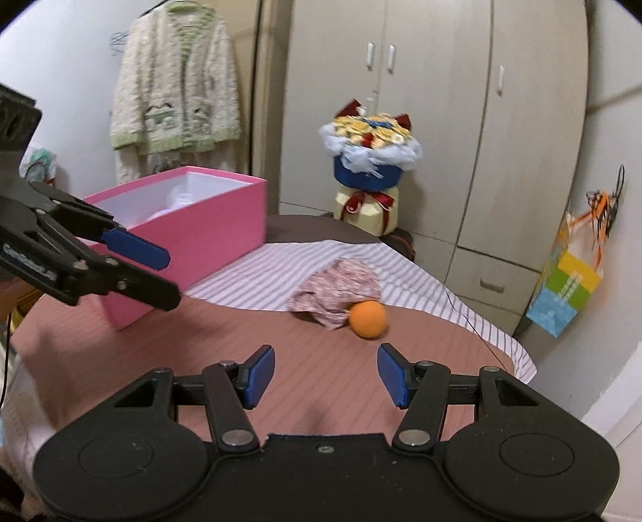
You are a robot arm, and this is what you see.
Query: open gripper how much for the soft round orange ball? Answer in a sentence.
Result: To fit around the soft round orange ball, the fingers should spread 4.0 centimeters.
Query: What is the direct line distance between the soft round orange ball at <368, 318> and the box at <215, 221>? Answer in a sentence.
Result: Measured in 3D, the distance from the soft round orange ball at <368, 318> to the box at <215, 221> is 23.3 centimeters.
